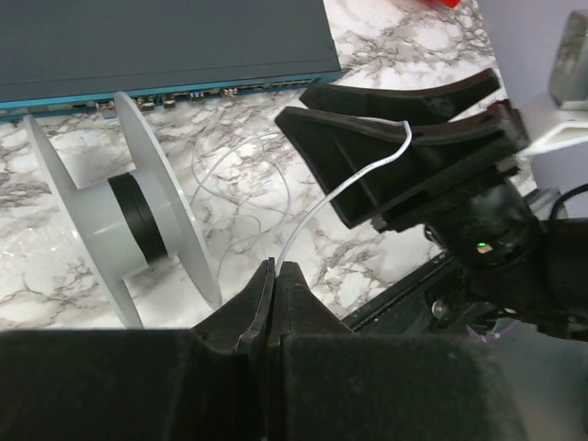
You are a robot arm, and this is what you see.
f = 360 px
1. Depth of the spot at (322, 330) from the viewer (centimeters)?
7.9
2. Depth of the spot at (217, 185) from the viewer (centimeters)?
43.7
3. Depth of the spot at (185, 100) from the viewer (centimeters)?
42.3
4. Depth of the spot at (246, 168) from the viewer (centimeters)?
45.3
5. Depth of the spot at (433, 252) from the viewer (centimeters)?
58.2
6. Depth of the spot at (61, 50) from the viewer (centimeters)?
33.6
